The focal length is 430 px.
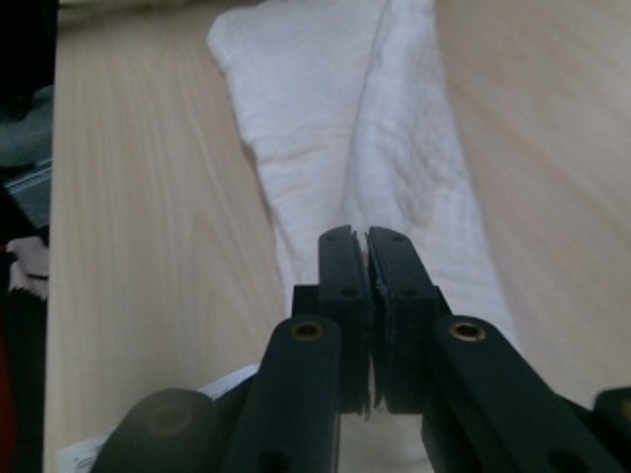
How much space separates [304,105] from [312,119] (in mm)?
13

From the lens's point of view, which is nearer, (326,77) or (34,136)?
(326,77)

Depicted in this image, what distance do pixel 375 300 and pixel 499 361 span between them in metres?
0.028

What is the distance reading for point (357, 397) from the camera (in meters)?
0.076

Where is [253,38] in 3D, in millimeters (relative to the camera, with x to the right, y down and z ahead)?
(-40, -129, 278)

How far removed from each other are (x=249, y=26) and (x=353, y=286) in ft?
0.863

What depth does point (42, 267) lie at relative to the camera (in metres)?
0.296

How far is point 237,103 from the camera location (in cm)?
24.1

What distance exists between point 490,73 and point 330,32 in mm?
103

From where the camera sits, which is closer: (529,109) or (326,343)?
(326,343)

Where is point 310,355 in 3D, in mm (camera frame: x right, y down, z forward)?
(-1, 17, 62)

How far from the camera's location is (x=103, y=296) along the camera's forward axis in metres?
0.182

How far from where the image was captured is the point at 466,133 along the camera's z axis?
0.651ft

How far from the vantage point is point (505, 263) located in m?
0.158

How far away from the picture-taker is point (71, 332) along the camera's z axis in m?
0.175

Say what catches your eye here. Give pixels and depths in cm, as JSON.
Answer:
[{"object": "cloth", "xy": [369, 127], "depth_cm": 18.7}]

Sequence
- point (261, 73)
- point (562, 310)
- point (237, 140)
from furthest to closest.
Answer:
point (261, 73) > point (237, 140) > point (562, 310)

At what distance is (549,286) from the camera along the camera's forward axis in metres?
0.150
